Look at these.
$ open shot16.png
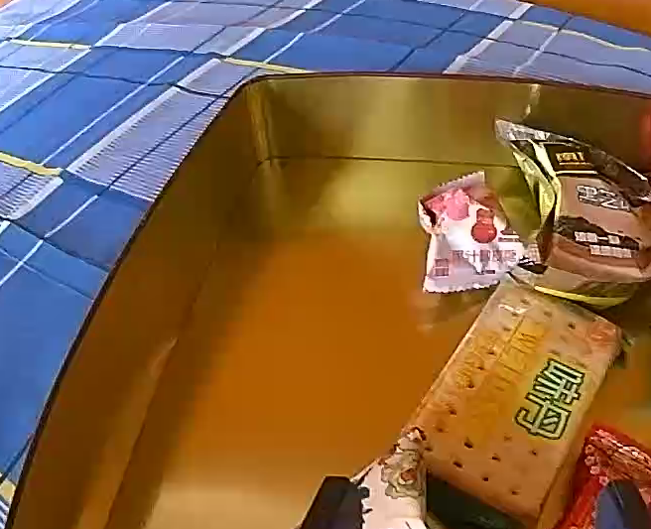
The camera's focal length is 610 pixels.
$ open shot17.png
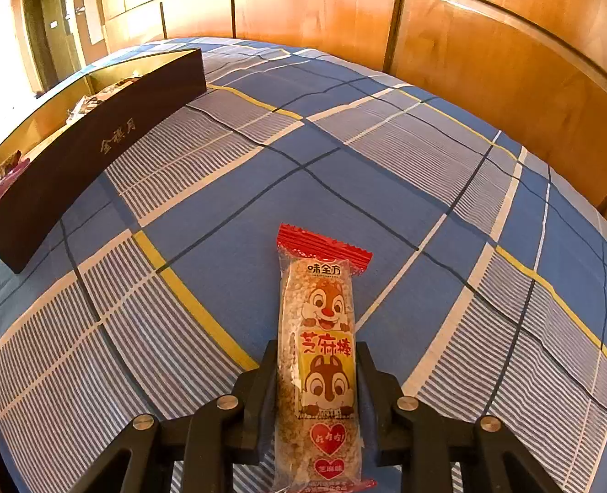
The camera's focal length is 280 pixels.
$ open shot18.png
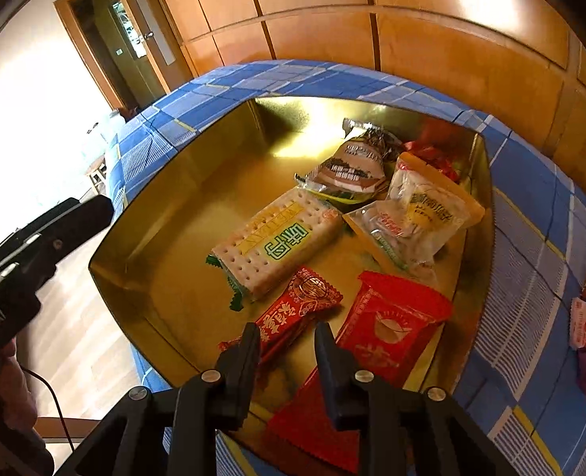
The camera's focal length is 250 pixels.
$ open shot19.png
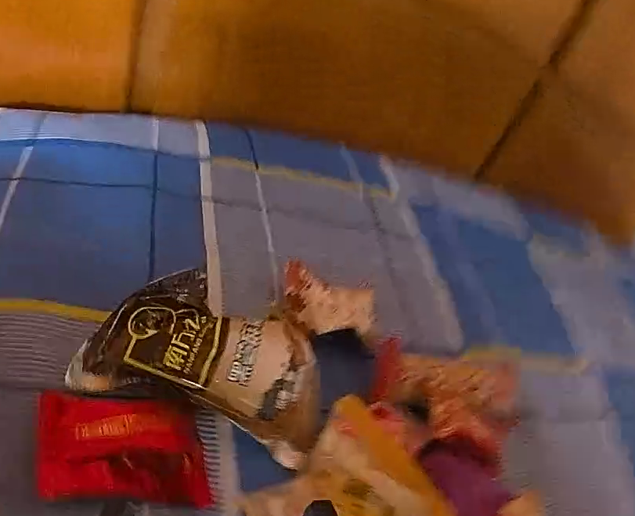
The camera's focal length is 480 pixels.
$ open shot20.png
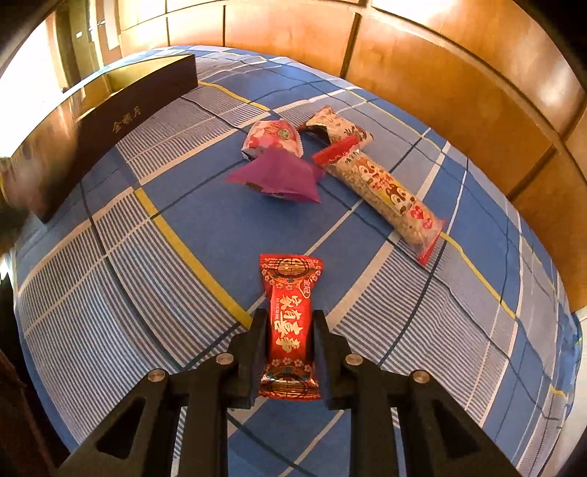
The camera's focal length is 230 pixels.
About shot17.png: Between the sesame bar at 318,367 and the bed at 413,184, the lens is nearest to the sesame bar.
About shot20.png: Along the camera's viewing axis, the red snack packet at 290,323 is four inches out.
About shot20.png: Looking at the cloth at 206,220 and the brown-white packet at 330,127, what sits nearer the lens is the cloth.
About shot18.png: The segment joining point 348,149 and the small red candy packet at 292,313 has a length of five inches.
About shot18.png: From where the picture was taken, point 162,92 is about one hundred twenty-one inches away.
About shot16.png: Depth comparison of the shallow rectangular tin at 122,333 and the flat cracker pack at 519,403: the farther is the shallow rectangular tin.
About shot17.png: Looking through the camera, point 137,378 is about four inches away.
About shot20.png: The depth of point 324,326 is four inches.
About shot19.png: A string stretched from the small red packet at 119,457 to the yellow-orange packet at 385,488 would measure five inches.
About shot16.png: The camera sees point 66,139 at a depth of sixteen inches.
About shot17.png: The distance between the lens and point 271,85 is eleven inches.
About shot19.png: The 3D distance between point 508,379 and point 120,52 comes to fifteen inches.
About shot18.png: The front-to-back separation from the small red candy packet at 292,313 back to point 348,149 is two inches.
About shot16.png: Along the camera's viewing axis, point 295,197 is twelve inches out.
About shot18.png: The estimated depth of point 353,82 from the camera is fifteen inches.
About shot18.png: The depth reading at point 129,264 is nine inches.
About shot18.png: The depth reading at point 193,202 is ten inches.
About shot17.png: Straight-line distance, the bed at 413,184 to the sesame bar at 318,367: six inches.
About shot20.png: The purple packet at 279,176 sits five inches from the camera.
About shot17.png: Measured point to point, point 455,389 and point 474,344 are one inch apart.
